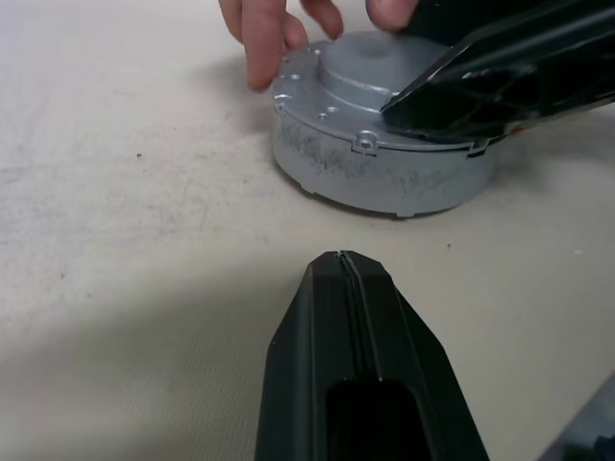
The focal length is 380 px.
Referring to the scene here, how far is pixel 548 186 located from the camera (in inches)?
5.96

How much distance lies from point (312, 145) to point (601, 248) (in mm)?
105

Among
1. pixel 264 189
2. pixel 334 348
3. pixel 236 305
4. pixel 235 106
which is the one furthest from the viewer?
pixel 235 106

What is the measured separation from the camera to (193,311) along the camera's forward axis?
101 mm

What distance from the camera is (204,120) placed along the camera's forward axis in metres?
0.177

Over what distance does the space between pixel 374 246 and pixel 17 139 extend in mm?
152

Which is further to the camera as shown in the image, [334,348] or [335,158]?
[335,158]

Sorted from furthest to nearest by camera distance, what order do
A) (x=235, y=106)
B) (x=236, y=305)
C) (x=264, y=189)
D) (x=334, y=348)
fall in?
(x=235, y=106), (x=264, y=189), (x=236, y=305), (x=334, y=348)

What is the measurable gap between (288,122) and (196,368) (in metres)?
0.078

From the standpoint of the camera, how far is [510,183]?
151 millimetres

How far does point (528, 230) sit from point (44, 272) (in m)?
0.155

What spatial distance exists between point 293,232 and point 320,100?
4.4cm

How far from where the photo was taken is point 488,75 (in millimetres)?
87

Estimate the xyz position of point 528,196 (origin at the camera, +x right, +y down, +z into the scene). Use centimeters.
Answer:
(8.6, -1.4, 14.5)

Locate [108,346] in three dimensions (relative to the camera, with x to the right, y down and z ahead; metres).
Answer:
(-0.049, 0.029, 0.093)

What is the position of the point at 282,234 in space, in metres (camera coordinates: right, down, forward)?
(-0.007, 0.001, 0.123)

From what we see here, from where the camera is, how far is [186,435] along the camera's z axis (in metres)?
0.080

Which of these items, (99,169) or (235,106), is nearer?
(99,169)

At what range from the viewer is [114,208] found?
0.130 metres

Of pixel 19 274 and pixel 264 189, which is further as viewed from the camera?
pixel 264 189

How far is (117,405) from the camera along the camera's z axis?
8.3 cm

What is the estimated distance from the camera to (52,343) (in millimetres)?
93

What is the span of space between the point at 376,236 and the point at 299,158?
0.036 m
